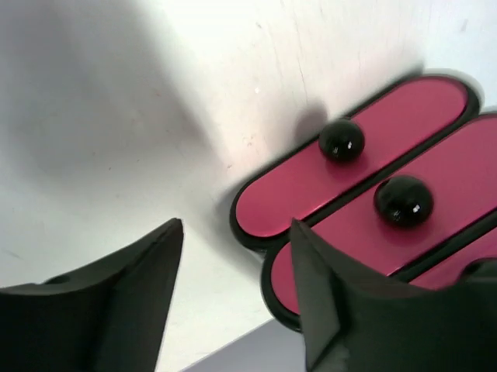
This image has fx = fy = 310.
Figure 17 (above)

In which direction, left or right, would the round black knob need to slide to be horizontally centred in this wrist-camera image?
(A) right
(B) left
(B) left

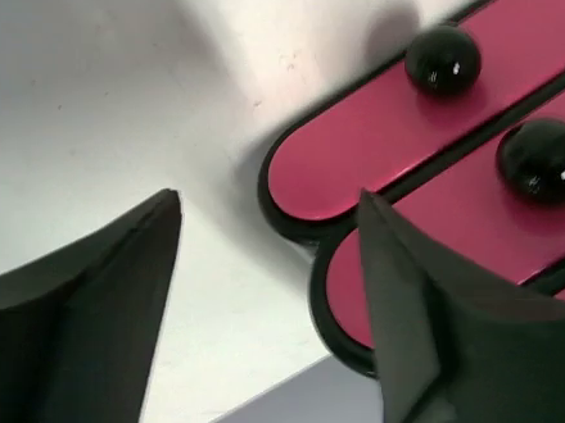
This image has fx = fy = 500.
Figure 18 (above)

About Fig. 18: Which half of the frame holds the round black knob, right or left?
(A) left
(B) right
(B) right

